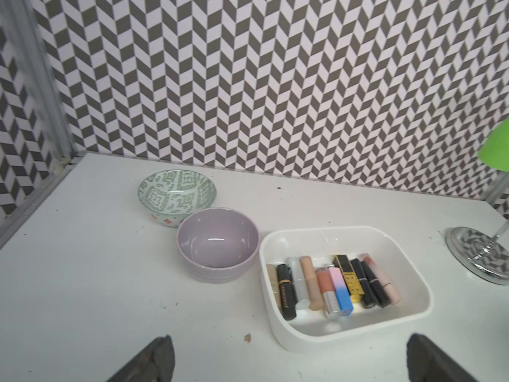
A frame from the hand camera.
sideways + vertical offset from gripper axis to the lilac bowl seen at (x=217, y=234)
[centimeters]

Shift 10.4 cm to the left and 14.6 cm down.

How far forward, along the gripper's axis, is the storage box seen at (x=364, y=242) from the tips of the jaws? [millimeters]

Estimated 306 mm.

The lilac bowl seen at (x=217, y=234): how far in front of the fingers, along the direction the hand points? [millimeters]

288 mm more.

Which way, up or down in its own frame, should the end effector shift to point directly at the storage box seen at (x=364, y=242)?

It's down in the gripper's frame.

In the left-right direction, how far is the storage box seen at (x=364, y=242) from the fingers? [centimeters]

15.7 cm to the right.

